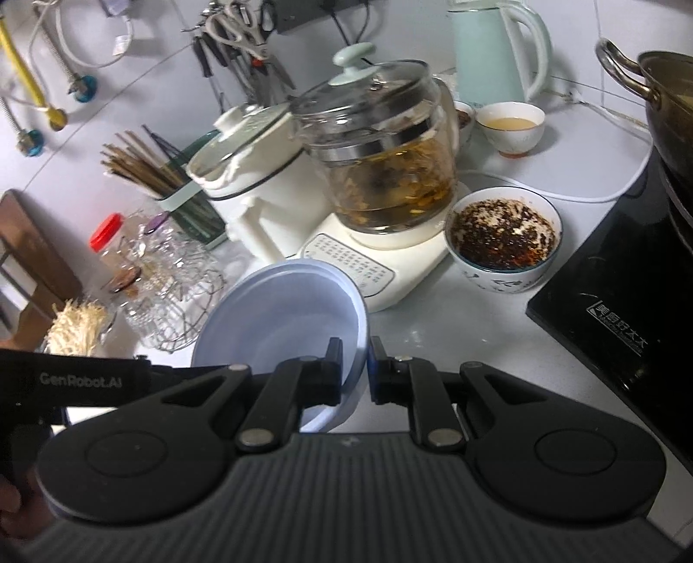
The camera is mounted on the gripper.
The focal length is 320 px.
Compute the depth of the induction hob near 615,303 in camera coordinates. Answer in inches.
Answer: Around 9.1 in.
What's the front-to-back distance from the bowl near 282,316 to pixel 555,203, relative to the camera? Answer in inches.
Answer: Just about 6.2 in.
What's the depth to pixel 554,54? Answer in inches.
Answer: Estimated at 18.8 in.
